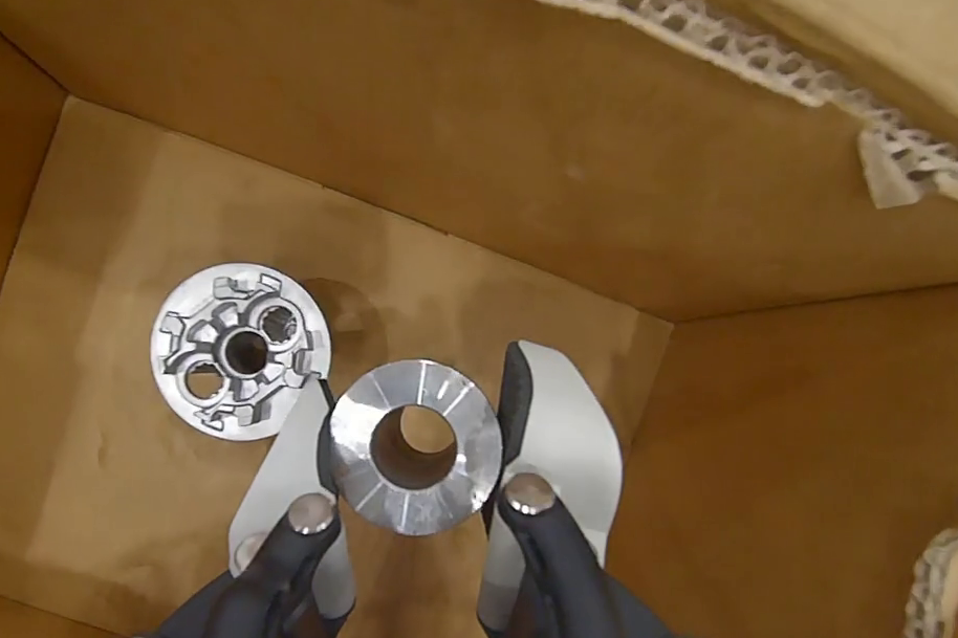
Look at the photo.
After applying np.flipud to the image, which would appear lower, the round toothed metal hub at (238, 336) or the metal cylinder at (411, 489)?
=> the round toothed metal hub
With +z pointing forward from the camera, does the round toothed metal hub at (238, 336) have the greater z coordinate compared with the metal cylinder at (411, 489)?
=> yes
A point further along the ray from the round toothed metal hub at (238, 336) past the metal cylinder at (411, 489) lies on which side of the metal cylinder at (411, 489), left or right?
=> right
Knock the round toothed metal hub at (238, 336) into the metal cylinder at (411, 489): which way does the metal cylinder at (411, 489) go on camera, left or right?
=> right
